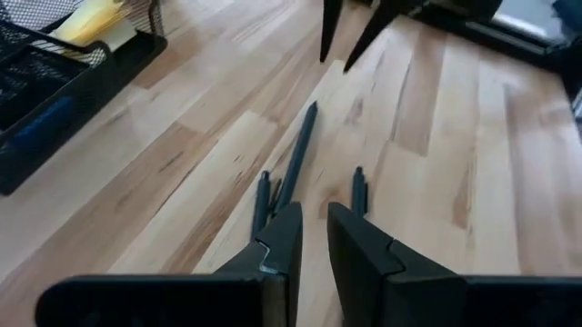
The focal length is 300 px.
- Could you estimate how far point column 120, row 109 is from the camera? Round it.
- roughly 10 inches
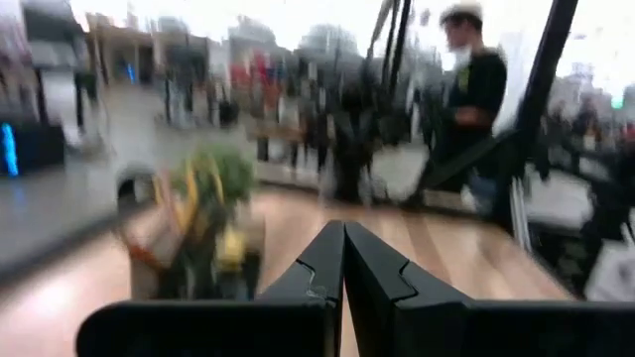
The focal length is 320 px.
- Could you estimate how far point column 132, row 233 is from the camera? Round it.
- roughly 20 inches
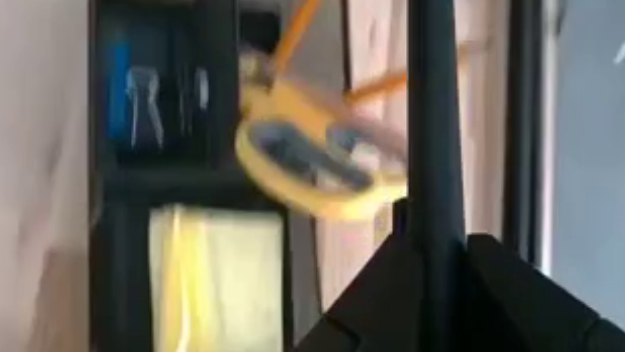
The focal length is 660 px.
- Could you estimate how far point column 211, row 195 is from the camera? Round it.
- roughly 14 inches
